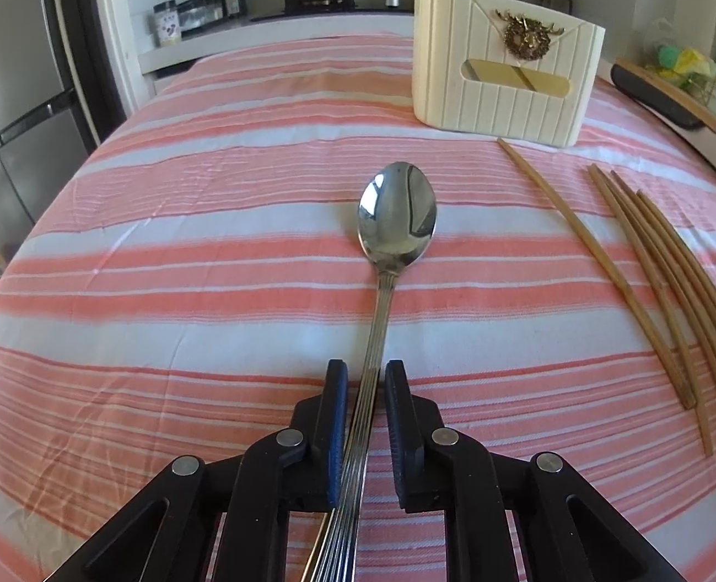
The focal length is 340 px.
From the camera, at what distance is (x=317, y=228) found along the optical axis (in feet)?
0.59

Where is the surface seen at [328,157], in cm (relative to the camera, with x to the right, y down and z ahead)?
(-2.1, -9.4, 22.6)

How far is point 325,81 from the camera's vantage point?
33.9 centimetres

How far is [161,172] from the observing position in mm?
230

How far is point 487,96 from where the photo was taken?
22.8cm

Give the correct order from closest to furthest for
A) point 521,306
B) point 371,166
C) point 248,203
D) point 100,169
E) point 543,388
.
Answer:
point 543,388, point 521,306, point 248,203, point 371,166, point 100,169

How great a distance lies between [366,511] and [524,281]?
12.5 cm

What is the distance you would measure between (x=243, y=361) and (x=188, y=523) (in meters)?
0.08

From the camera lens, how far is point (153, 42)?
0.53 m

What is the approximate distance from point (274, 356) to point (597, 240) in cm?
19.4

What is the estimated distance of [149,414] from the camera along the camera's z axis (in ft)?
0.37

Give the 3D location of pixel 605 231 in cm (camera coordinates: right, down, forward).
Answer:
(16.4, -3.9, 17.9)

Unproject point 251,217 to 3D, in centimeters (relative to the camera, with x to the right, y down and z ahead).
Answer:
(-6.2, -4.2, 18.6)

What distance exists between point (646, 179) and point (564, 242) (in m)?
0.19

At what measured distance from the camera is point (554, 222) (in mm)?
182

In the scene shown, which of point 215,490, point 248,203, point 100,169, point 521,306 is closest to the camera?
point 215,490

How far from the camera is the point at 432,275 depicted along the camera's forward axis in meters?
0.16

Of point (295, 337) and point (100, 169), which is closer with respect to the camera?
point (295, 337)

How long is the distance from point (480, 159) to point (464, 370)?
0.17 m

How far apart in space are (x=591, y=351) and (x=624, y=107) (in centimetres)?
54.0

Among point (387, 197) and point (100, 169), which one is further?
point (100, 169)

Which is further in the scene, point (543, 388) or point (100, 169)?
point (100, 169)

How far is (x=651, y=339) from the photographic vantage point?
0.12 m
